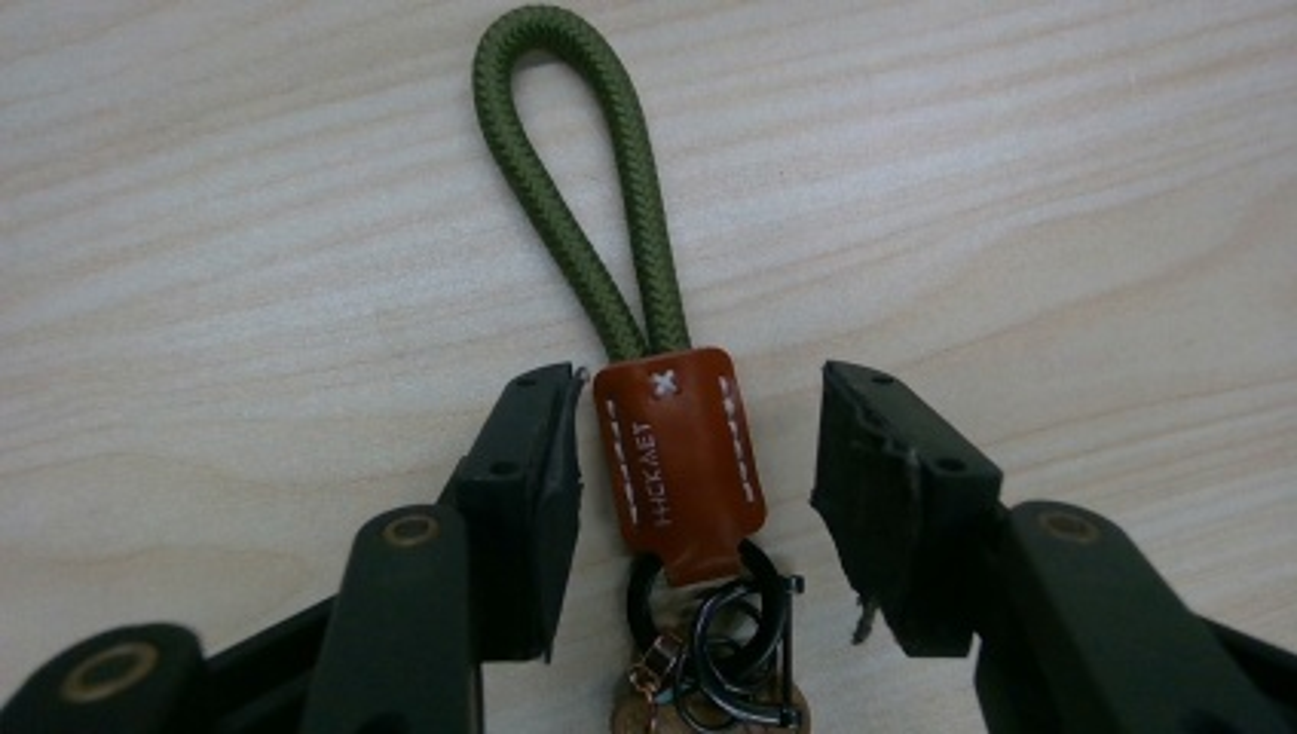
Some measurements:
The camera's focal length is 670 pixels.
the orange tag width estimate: 24mm.
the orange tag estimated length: 38mm.
